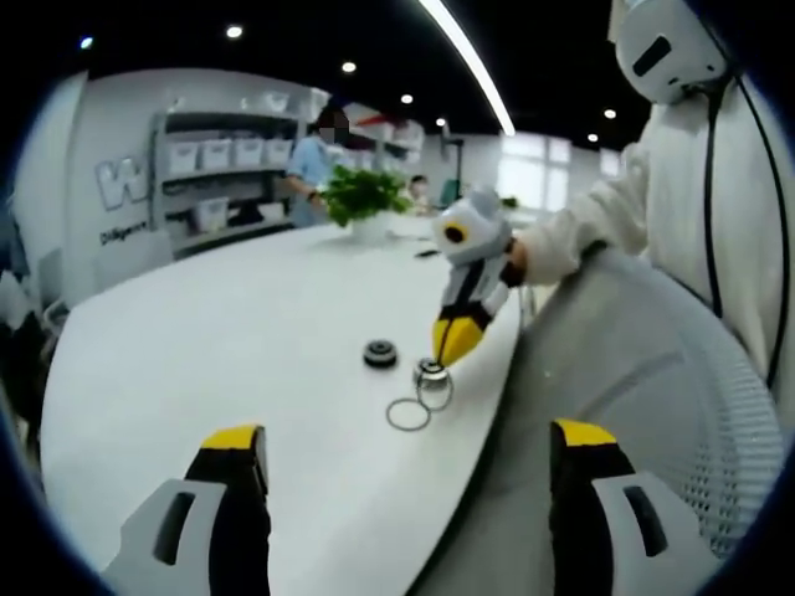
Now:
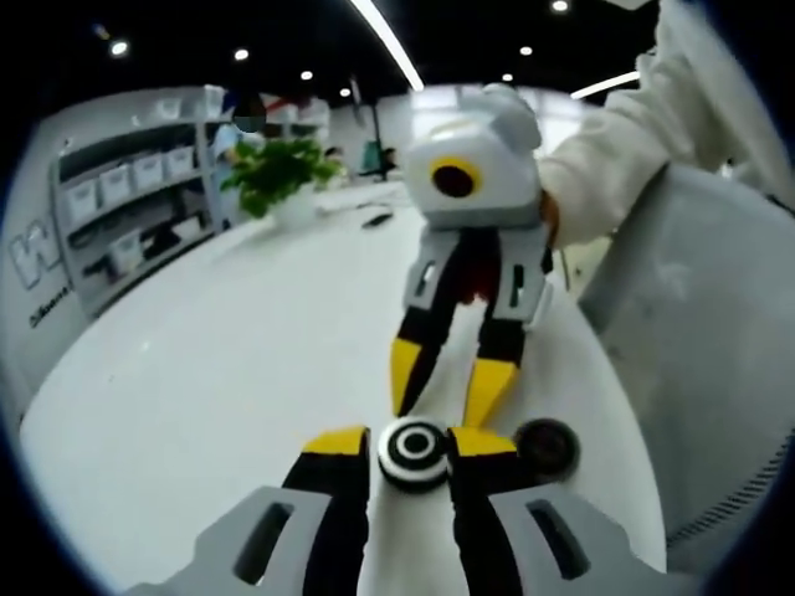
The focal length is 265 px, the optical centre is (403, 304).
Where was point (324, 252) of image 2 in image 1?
[381, 267]
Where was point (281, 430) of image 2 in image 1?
[325, 338]
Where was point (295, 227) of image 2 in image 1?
[366, 241]
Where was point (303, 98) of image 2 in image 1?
[401, 120]
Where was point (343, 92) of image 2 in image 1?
[439, 122]
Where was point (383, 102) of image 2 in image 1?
[471, 141]
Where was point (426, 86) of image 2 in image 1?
[517, 132]
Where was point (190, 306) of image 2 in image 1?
[279, 274]
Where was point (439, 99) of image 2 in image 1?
[526, 147]
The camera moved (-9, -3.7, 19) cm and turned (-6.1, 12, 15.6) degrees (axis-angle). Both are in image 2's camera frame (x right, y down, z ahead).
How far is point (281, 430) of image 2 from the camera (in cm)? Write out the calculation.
In image 1: (325, 338)
Lens distortion: too large to triangulate
Depth by eye: about 15.5 cm
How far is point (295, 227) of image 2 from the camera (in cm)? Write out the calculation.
In image 1: (366, 241)
Lens distortion: too large to triangulate
Depth by eye: about 71.1 cm
